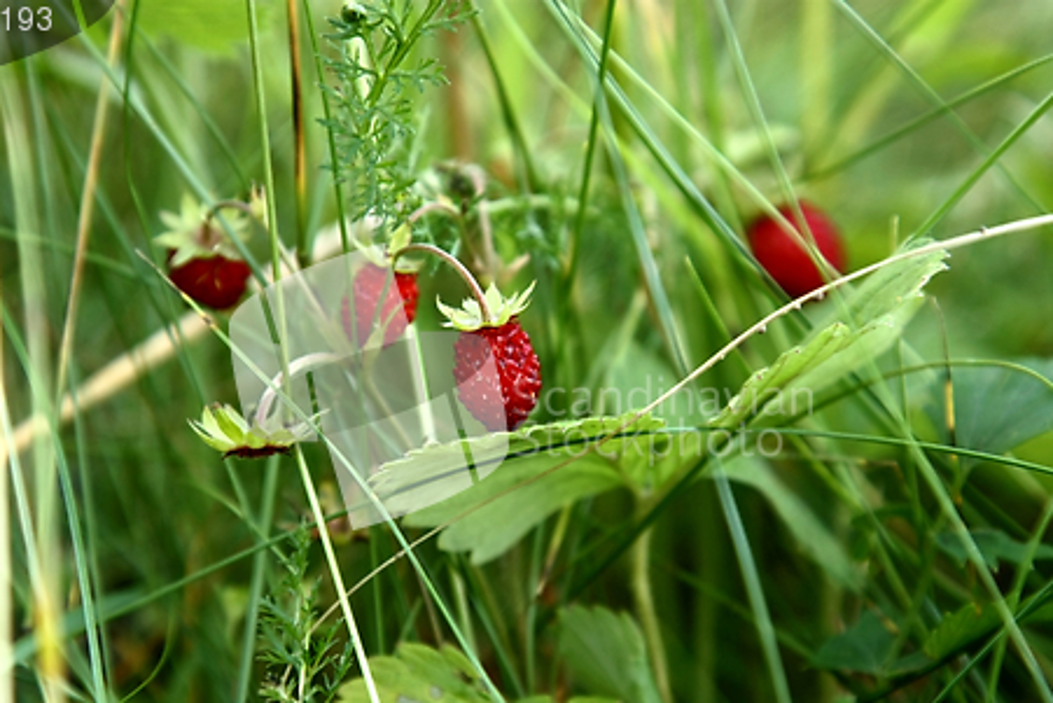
**Question:** Assess if the spot at <785, 589> is at a larger distance from the camera than the thin plant stem near <456, 267>.
**Answer:** yes

**Question:** Would you say the red wild strawberry near <498, 351> or the spot at <141, 540> is farther from the camera?
**Answer:** spot at <141, 540>

**Question:** What is the depth value of the spot at <773, 554>, in cm? Just the number.
**Answer:** 21.1

**Question:** How far back from the lens is the spot at <696, 655>, in cm? Just the number.
**Answer:** 19.7

